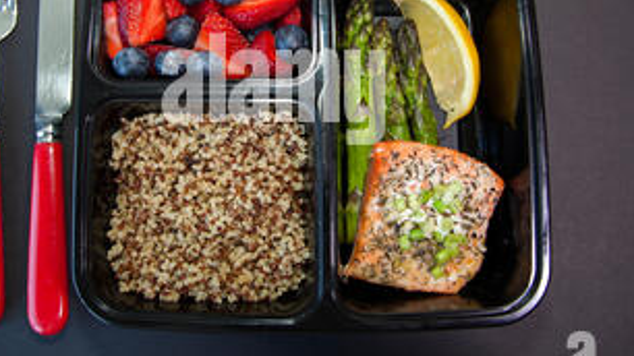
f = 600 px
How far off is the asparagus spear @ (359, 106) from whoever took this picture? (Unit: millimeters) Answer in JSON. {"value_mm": 314}
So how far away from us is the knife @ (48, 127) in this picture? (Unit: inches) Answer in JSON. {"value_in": 12}
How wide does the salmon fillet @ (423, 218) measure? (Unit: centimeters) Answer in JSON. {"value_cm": 7}
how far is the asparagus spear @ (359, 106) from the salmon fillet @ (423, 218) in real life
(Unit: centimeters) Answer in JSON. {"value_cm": 6}
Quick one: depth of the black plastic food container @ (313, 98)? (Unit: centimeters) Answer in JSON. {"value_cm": 29}
